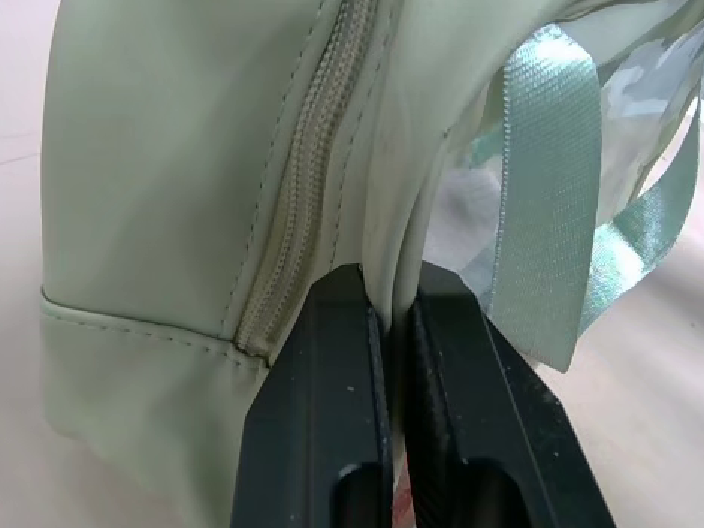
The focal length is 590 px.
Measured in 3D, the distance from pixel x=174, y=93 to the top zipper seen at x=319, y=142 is 29 mm.
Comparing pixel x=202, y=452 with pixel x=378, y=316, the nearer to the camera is pixel x=378, y=316.
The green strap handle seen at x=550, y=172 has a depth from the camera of 111 mm.
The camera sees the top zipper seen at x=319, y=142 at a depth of 98 mm.
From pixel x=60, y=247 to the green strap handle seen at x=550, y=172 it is 101 mm.
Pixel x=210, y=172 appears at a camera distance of 107 mm.
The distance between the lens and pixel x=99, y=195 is 115 mm.
